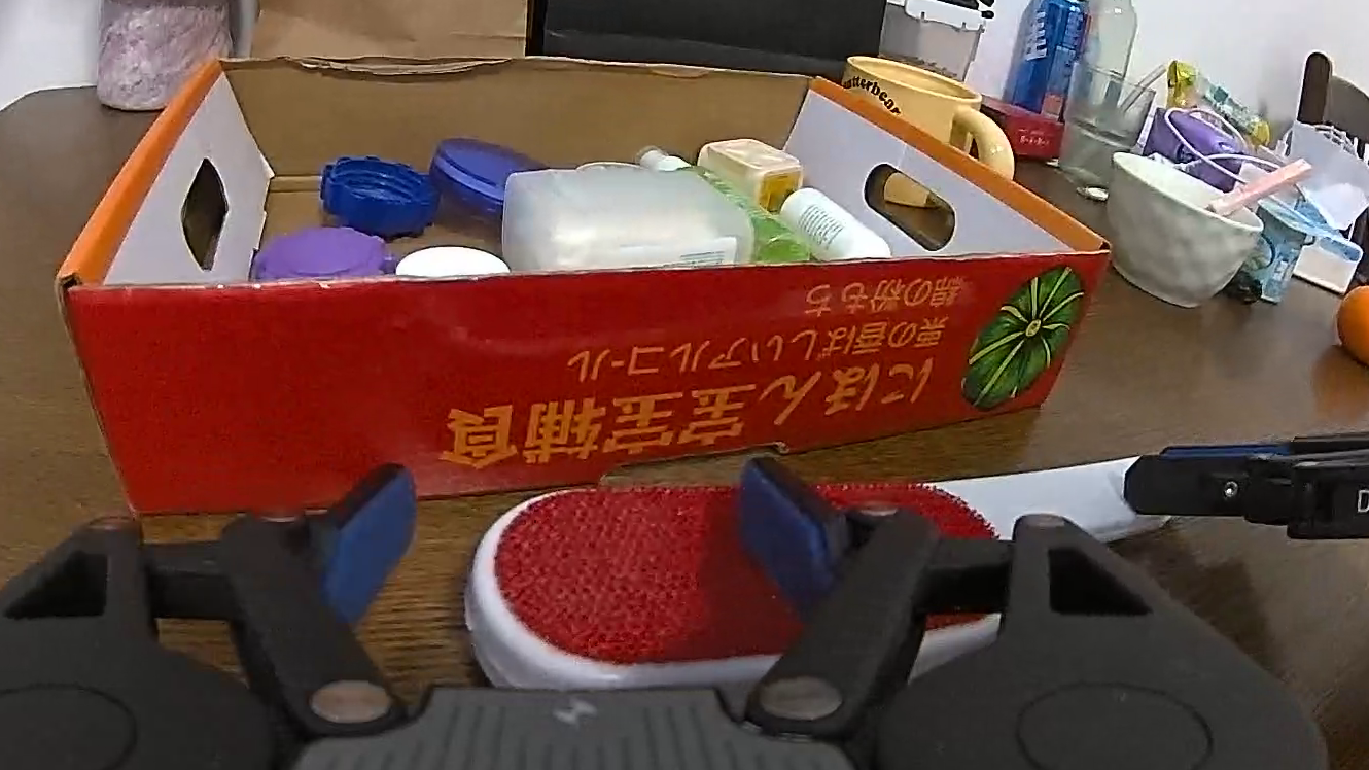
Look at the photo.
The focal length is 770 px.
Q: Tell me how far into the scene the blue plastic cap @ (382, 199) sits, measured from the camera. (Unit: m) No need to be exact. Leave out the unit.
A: 0.32
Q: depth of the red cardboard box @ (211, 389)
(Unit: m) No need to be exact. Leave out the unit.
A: 0.16
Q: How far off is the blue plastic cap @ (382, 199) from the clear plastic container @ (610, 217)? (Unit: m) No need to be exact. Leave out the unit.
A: 0.10
